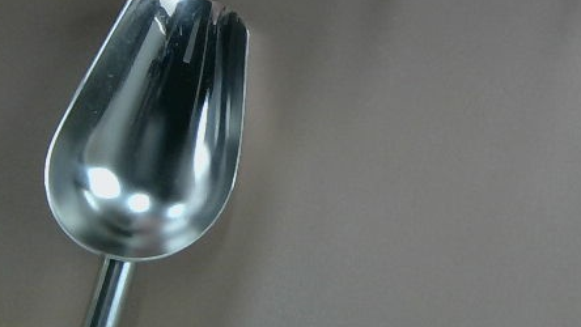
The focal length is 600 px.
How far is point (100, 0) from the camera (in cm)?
35.1
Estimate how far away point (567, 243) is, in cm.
36.1
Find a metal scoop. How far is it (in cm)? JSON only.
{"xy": [145, 153], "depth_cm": 32.8}
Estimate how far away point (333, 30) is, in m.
0.356
